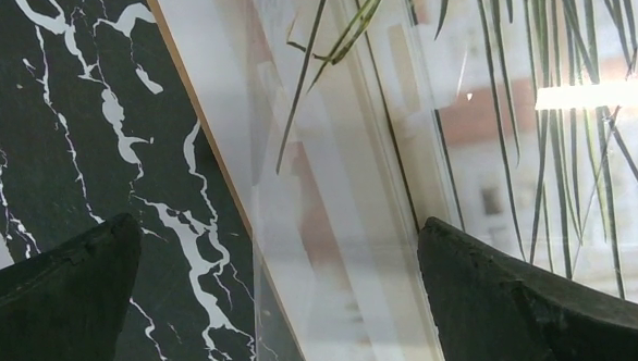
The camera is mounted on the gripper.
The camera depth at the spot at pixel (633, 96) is 12.6cm.
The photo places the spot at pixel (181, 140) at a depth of 16.2cm.
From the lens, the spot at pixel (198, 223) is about 17.7cm away.
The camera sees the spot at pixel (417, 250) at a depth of 16.1cm.
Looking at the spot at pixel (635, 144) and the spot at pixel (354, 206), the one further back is the spot at pixel (354, 206).
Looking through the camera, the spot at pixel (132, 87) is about 15.6cm away.
